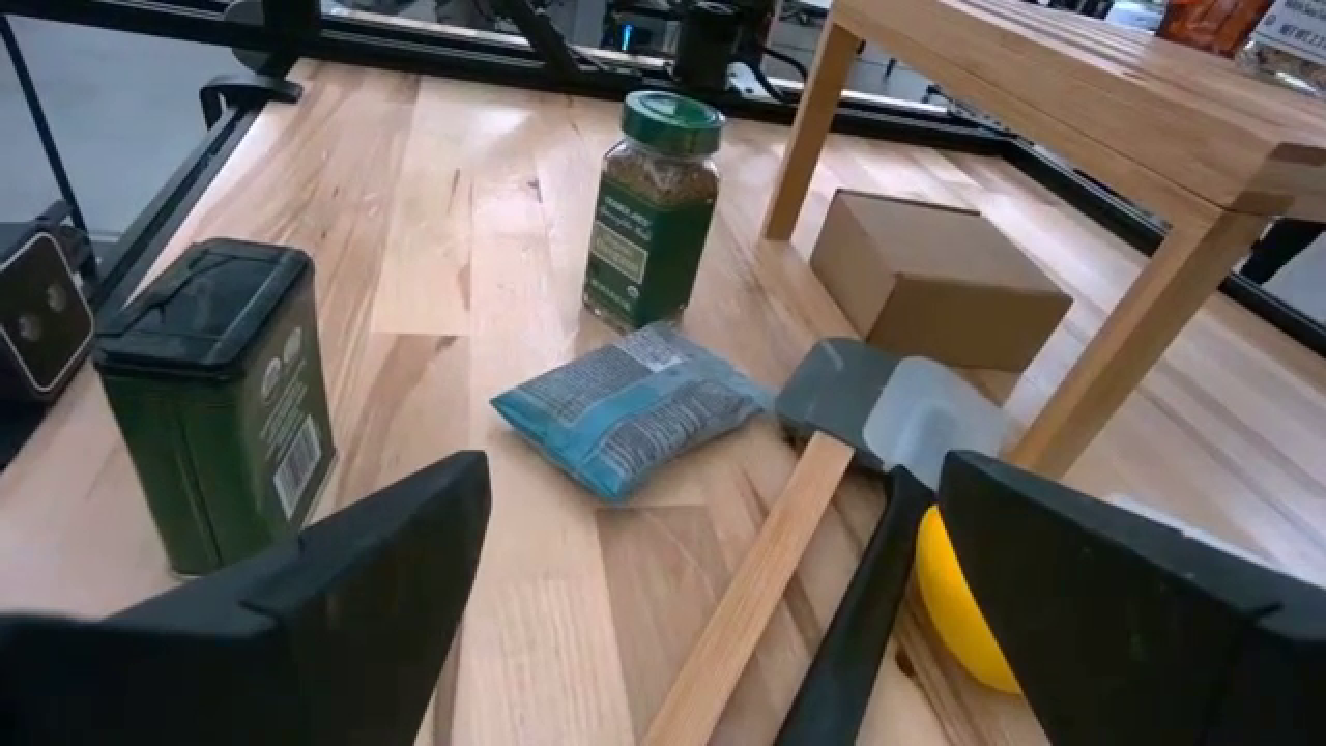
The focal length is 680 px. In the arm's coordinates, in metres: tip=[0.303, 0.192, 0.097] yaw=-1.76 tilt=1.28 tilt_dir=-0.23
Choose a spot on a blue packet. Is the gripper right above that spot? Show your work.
Blue packet: at (618, 411)
Where the gripper would land: below the image
Error right in the image ≈ -0.014 m
Error up in the image ≈ 0.120 m
Image right, in the arm's axes = (cos(yaw), sin(yaw)) = (cos(-1.76), sin(-1.76)) = (-0.188, -0.982)
Image up, in the arm's axes = (-sin(yaw), cos(yaw)) = (0.982, -0.188)
Move = error right * image right + error up * image up = -0.014 * (-0.188, -0.982) + 0.120 * (0.982, -0.188) = (0.120, -0.009) m
New position = tip + move = (0.303, 0.192) + (0.120, -0.009) = (0.423, 0.183) m
Distance to move = sqrt(0.120^2 + (-0.009)^2) = 0.120 m
Lined up (within 0.02 m)? 0.120 >= 0.02, so no
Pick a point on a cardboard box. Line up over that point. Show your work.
Cardboard box: at (941, 293)
Where the gripper would land: below the image
Error right in the image ≈ 0.145 m
Error up in the image ≈ 0.221 m
Image right, in the arm's axes = (cos(yaw), sin(yaw)) = (cos(-1.76), sin(-1.76)) = (-0.188, -0.982)
Image up, in the arm's axes = (-sin(yaw), cos(yaw)) = (0.982, -0.188)
Move = error right * image right + error up * image up = 0.145 * (-0.188, -0.982) + 0.221 * (0.982, -0.188) = (0.190, -0.184) m
New position = tip + move = (0.303, 0.192) + (0.190, -0.184) = (0.493, 0.008) m
Distance to move = sqrt(0.190^2 + (-0.184)^2) = 0.264 m
Lined up before the move (within 0.02 m)? 0.264 >= 0.02, so no
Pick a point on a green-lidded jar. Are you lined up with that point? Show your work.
Green-lidded jar: at (655, 204)
Where the gripper would land: below the image
Error right in the image ≈ -0.007 m
Error up in the image ≈ 0.200 m
Image right, in the arm's axes = (cos(yaw), sin(yaw)) = (cos(-1.76), sin(-1.76)) = (-0.188, -0.982)
Image up, in the arm's axes = (-sin(yaw), cos(yaw)) = (0.982, -0.188)
Move = error right * image right + error up * image up = -0.007 * (-0.188, -0.982) + 0.200 * (0.982, -0.188) = (0.198, -0.031) m
New position = tip + move = (0.303, 0.192) + (0.198, -0.031) = (0.501, 0.161) m
Distance to move = sqrt(0.198^2 + (-0.031)^2) = 0.200 m
Lined up (within 0.02 m)? 0.200 >= 0.02, so no
